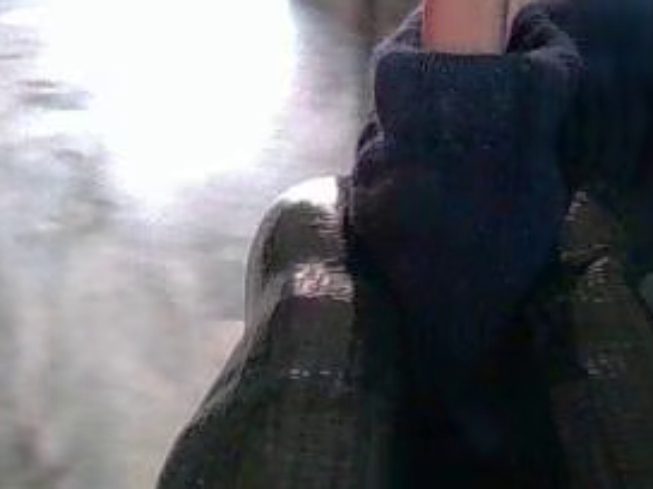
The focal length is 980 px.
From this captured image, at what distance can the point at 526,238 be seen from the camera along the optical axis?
72 mm

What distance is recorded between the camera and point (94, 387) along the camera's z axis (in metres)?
1.060

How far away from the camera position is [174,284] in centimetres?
117.6

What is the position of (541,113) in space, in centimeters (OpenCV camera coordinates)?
(1.6, -0.9, 7.0)

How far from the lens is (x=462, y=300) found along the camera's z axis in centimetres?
7.4

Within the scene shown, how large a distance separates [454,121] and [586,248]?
0.014 meters

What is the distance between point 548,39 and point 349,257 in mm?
23

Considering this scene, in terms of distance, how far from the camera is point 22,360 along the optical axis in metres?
1.090

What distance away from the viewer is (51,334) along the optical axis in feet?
3.663

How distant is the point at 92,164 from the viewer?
4.425ft

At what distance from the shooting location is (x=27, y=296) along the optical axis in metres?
1.162

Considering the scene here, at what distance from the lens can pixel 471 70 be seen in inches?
2.79

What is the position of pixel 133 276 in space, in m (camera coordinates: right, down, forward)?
(-0.230, 0.038, 1.184)

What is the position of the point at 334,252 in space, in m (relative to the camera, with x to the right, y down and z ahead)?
(0.001, 0.001, 0.077)
